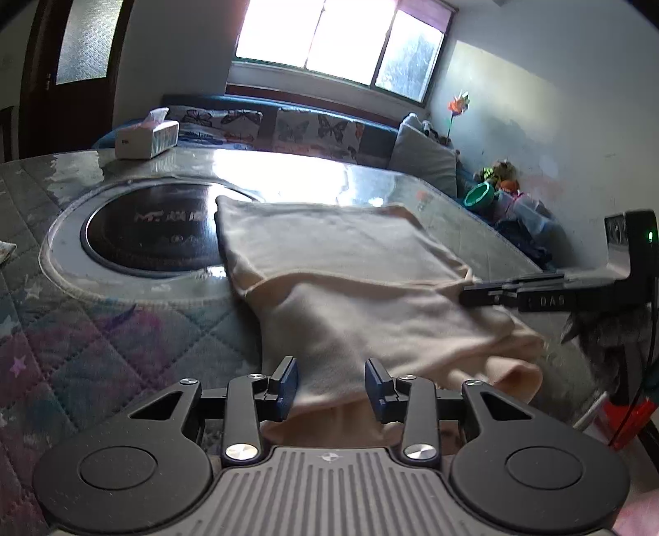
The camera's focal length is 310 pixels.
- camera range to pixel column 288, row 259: 280 mm
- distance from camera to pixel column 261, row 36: 1920 mm
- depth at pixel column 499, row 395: 81 mm
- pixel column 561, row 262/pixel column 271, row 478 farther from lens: pixel column 561, row 262
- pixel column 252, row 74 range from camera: 2024 mm
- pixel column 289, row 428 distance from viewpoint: 141 mm
